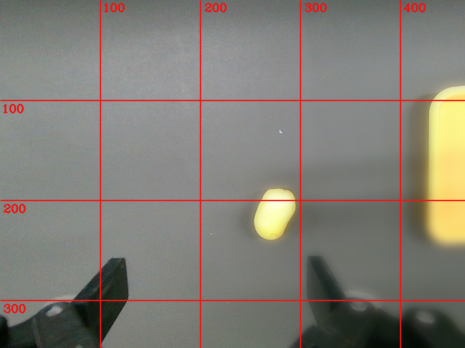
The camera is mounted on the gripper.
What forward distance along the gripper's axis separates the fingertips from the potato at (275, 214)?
approx. 14.2 in
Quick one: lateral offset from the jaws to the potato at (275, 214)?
right: 2.9 in
